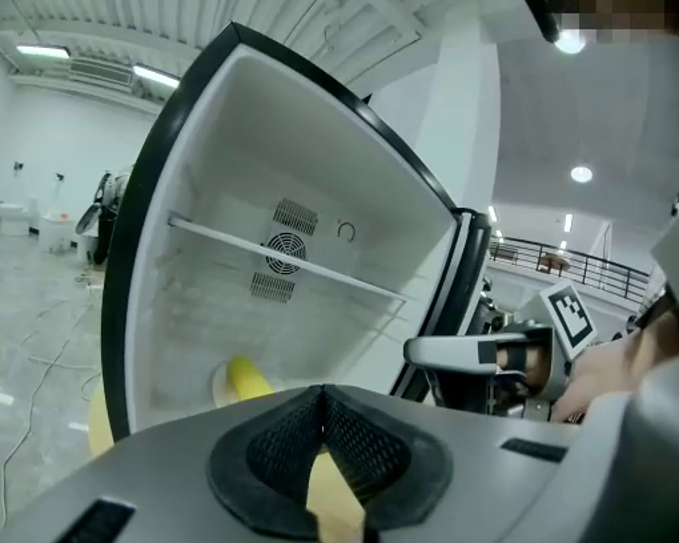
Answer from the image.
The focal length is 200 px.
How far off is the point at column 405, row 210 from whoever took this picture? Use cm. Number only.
36
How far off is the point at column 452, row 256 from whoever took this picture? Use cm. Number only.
34
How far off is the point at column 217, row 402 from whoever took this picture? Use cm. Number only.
24
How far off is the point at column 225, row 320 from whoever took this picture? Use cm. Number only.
34
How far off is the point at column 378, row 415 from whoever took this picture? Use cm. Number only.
7
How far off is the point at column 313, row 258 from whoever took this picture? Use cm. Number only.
42
